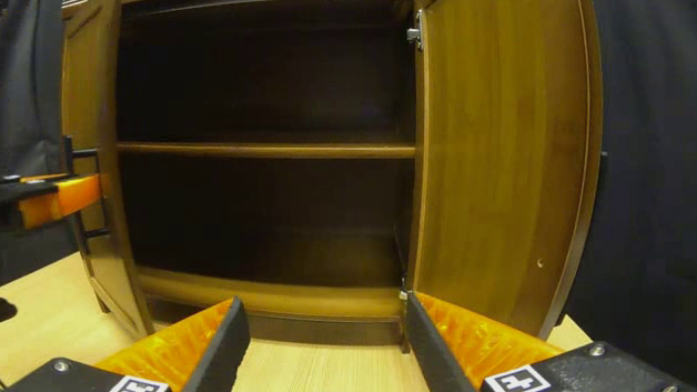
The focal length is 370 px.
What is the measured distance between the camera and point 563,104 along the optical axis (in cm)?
15.5

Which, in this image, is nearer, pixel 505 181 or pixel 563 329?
pixel 505 181

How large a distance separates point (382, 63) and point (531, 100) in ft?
2.137

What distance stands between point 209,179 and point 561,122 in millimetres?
868

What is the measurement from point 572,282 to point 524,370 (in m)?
0.113

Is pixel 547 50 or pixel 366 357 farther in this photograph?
pixel 366 357

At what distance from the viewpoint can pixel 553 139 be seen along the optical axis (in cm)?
16.9

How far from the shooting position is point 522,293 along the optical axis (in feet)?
0.666

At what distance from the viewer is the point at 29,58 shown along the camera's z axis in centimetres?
81.9

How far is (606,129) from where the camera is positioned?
0.870 meters

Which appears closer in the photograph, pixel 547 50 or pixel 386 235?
pixel 547 50

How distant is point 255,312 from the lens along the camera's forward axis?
1.879ft

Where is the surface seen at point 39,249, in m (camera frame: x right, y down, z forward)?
(-1.148, 0.308, 0.964)

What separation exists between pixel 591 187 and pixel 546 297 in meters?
0.074

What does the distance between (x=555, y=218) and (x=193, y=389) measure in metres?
0.186

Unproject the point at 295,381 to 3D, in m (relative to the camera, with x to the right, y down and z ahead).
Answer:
(-0.073, 0.343, 0.496)

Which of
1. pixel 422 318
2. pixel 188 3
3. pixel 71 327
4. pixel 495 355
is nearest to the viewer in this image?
pixel 495 355

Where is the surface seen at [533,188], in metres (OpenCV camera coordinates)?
(0.112, -0.001, 0.196)

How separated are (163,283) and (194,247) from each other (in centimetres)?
18.5

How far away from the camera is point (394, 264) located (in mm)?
723

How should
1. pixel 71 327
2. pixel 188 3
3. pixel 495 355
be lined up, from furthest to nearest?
1. pixel 71 327
2. pixel 188 3
3. pixel 495 355

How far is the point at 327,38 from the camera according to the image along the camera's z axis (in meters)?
0.757

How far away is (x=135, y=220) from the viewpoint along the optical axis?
70.9 centimetres
